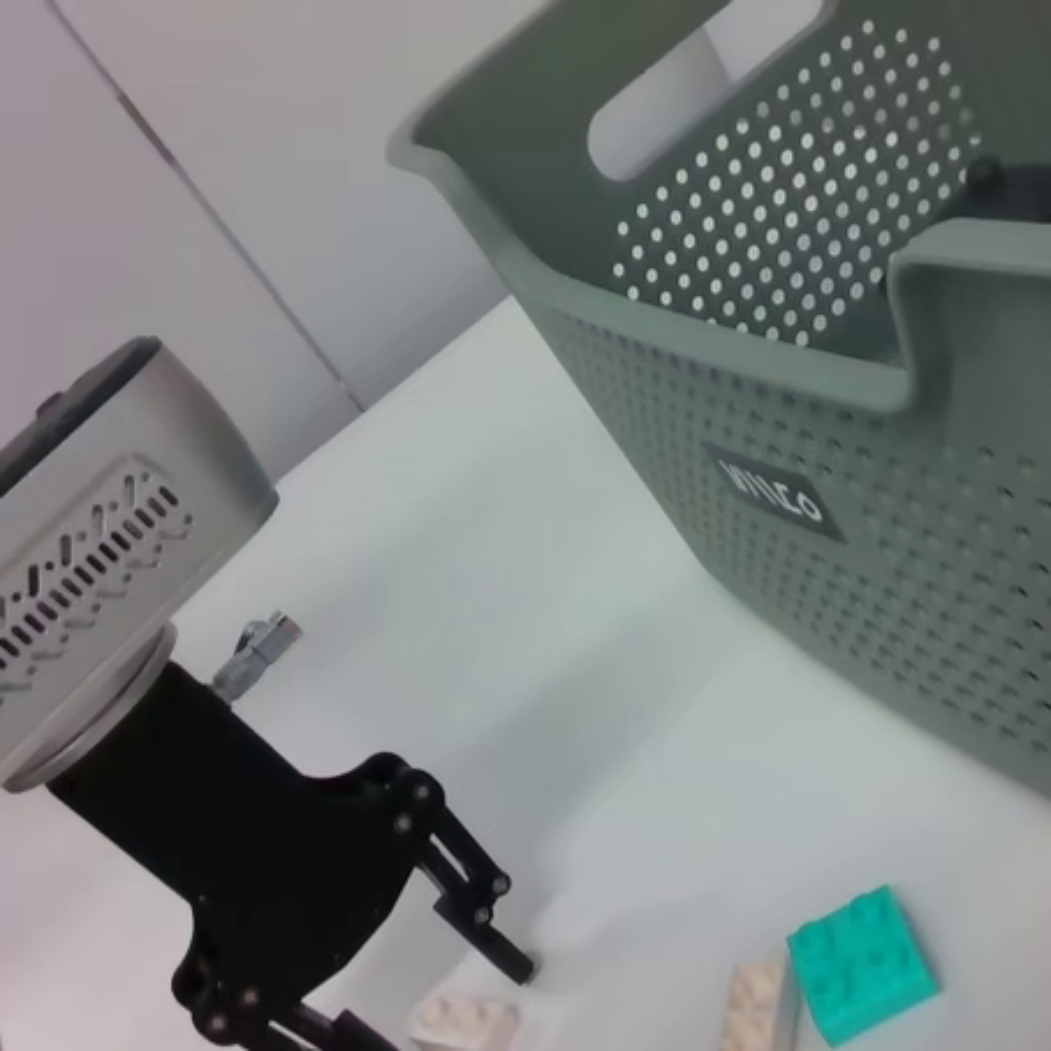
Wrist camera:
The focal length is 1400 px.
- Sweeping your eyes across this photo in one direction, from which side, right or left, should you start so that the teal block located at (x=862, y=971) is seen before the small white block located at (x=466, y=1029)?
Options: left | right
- right
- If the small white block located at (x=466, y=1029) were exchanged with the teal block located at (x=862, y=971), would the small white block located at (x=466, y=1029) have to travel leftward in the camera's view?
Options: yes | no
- no
